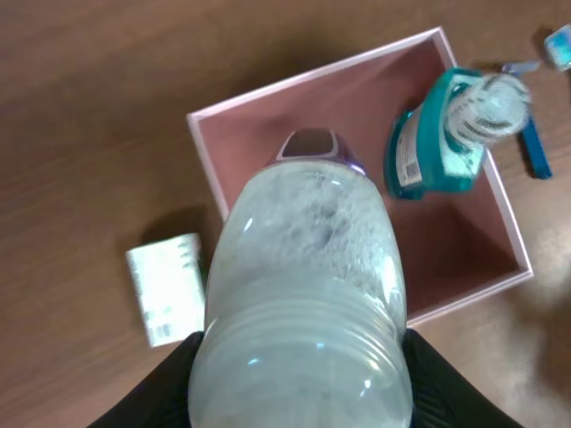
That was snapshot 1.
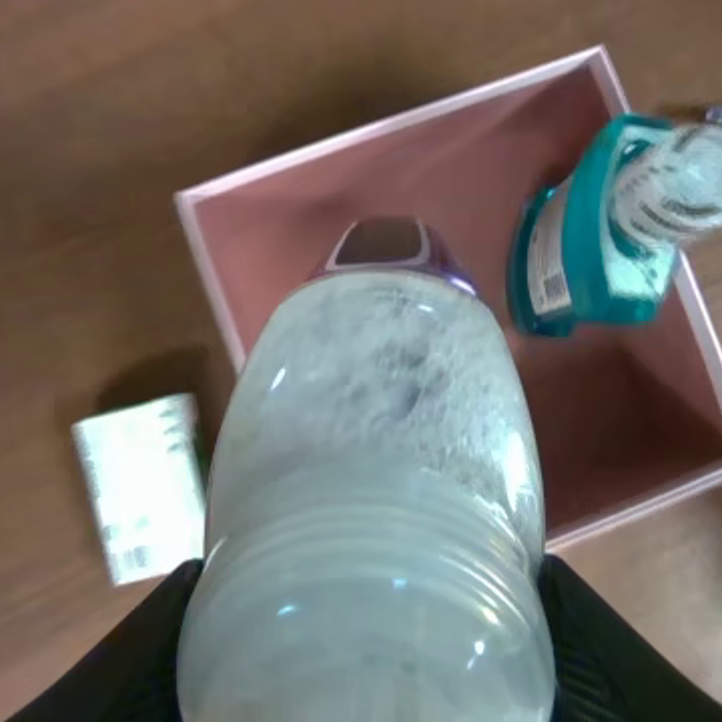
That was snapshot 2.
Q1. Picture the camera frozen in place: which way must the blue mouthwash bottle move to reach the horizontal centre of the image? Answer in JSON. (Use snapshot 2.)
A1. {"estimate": "left"}

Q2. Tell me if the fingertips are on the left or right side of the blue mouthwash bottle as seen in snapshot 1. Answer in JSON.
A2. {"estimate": "left"}

